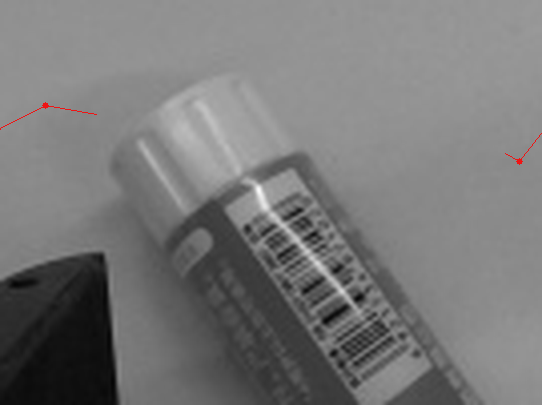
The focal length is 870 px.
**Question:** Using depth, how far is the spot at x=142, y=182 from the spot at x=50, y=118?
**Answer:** 1.1 in

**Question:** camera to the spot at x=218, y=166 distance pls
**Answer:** 4.5 in

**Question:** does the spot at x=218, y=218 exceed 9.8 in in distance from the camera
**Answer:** No

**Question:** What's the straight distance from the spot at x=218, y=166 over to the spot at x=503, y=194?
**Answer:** 2.1 in

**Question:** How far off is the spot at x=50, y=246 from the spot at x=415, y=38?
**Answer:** 2.7 in

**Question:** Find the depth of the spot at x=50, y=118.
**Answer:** 5.5 in

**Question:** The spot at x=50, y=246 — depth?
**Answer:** 5.3 in

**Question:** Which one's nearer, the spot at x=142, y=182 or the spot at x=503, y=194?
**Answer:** The spot at x=142, y=182

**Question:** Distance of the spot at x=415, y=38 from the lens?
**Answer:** 5.9 in

